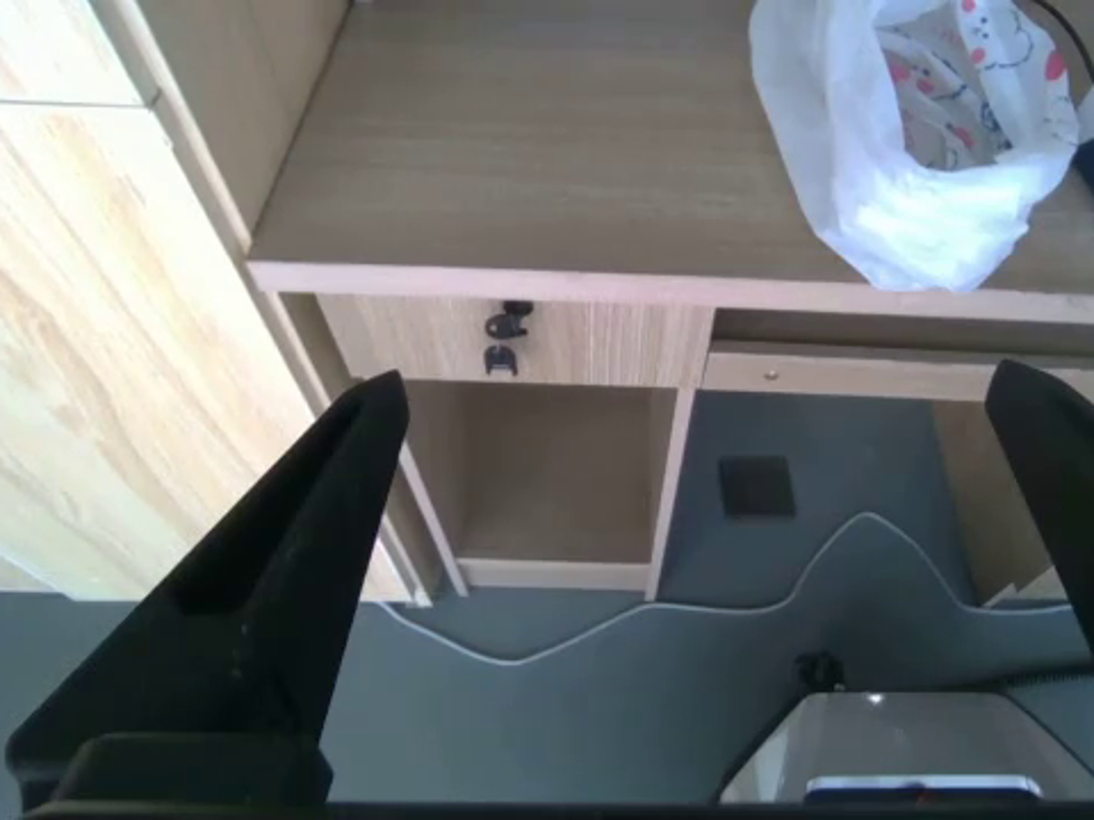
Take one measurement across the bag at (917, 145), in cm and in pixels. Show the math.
Actual size ≈ 17.3 cm
Endpoints: (780, 145), (1074, 145)
Apparent size = 1074 - 780 = 294 px
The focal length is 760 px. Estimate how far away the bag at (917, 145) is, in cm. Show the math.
Depth = focal length * actual size / apparent size = 760 * 17.3 / 294 = 44.7 cm
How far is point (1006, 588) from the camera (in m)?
0.972
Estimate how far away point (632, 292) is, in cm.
47.9
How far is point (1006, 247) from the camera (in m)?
0.441
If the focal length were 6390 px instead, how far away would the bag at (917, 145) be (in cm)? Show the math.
Depth = focal length * actual size / apparent size = 6390 * 17.3 / 294 = 376.0 cm
